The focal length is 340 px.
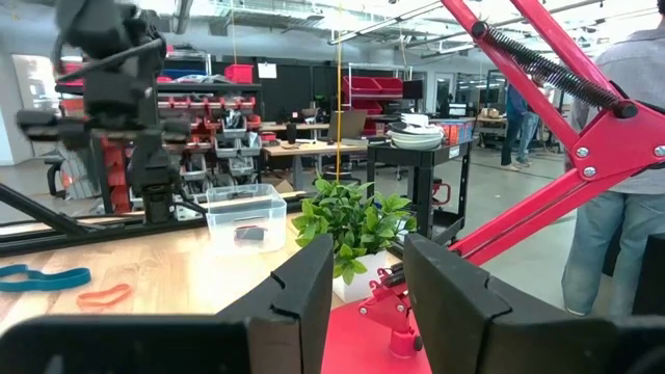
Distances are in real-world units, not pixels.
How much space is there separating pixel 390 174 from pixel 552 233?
177.4 centimetres

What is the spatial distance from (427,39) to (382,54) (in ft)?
2.22

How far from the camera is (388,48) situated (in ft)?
16.71

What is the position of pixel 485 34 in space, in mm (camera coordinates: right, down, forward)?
(99, -101, 219)

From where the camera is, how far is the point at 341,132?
2.69m

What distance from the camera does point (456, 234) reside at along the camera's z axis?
2.42m

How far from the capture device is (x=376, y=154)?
2025 millimetres

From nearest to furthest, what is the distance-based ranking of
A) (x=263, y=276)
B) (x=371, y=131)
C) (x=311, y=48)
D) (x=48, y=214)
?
(x=263, y=276)
(x=48, y=214)
(x=371, y=131)
(x=311, y=48)

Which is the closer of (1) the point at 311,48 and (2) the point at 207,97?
(2) the point at 207,97

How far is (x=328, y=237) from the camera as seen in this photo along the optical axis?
10.3 centimetres

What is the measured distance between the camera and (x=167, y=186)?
66.9 centimetres

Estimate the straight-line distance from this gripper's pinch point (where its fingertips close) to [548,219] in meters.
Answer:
0.18

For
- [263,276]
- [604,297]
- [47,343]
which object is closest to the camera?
[47,343]

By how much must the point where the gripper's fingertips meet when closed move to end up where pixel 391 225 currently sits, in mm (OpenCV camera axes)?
(55, 25, 284)

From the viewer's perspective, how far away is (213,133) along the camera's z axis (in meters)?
2.15

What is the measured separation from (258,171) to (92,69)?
75.08 inches

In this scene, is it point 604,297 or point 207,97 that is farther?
point 207,97

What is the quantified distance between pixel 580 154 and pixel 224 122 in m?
2.16

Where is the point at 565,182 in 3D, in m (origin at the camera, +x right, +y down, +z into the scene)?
(0.151, -0.004, 0.219)

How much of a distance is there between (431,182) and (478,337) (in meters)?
1.94

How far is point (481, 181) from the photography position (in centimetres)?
397.0

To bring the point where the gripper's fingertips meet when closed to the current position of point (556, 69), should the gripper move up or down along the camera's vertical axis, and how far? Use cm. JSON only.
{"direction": "up", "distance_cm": 9.2}

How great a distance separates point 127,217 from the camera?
0.70 metres

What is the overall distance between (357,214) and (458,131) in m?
2.00

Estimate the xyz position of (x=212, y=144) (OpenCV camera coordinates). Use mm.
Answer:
(-786, -283, 2164)

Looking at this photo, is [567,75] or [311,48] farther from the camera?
[311,48]

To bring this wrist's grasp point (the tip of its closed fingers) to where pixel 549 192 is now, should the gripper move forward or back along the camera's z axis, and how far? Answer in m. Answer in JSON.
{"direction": "forward", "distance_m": 0.116}
